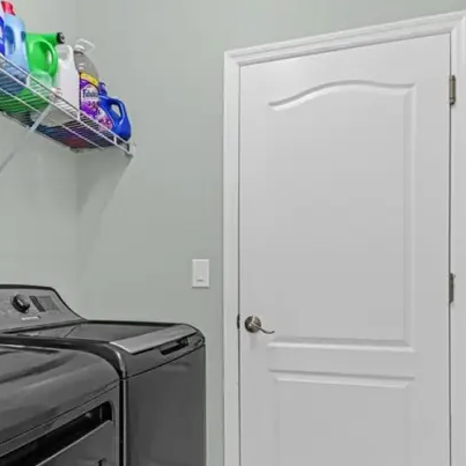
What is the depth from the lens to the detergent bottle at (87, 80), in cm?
209.0
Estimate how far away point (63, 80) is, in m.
1.90
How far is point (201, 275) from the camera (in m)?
2.44
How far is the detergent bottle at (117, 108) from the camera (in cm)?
233.4
